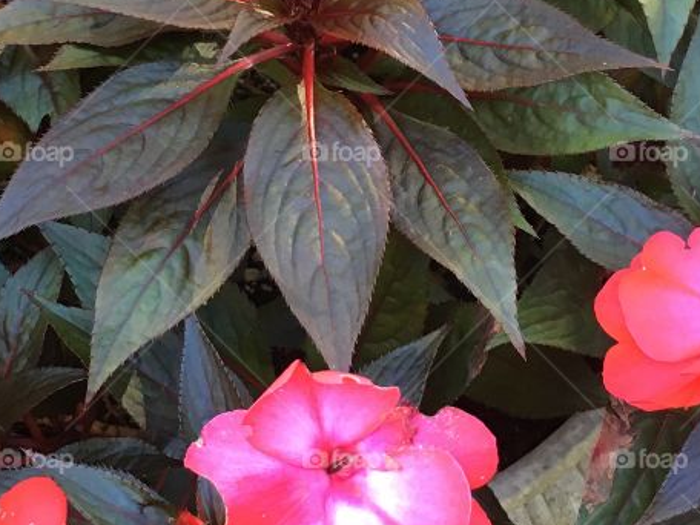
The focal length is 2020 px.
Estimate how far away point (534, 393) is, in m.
0.609
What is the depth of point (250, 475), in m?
0.429
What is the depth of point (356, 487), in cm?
43.2
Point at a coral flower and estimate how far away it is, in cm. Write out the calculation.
Location: (346, 490)
Endpoints: (184, 462), (484, 513)
Apparent size = √((484 - 184)² + (513 - 462)²) = 304 px
Physical size ≈ 6.5 cm
Distance = focal length · physical size / apparent size = 2020 · 6.5 / 304 = 43.2 cm
